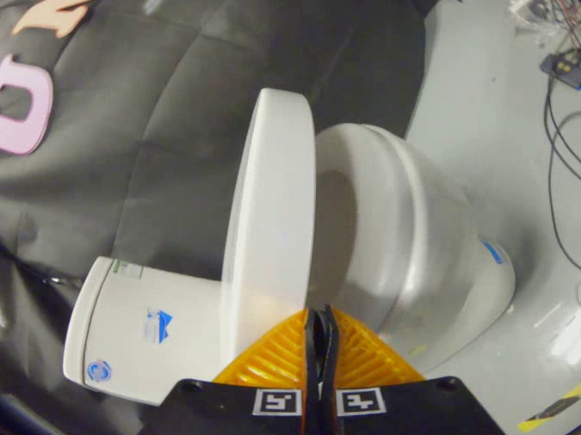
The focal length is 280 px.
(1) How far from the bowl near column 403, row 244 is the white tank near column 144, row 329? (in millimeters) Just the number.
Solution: 441
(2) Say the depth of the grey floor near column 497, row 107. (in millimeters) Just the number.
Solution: 469
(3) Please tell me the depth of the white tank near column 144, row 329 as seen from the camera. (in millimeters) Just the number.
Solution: 395
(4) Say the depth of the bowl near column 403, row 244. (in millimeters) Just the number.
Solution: 169
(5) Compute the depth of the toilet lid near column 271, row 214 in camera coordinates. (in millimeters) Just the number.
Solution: 138
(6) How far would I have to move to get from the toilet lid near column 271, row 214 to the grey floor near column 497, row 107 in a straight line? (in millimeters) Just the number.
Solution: 649
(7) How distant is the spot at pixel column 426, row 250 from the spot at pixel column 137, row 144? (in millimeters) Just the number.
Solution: 675
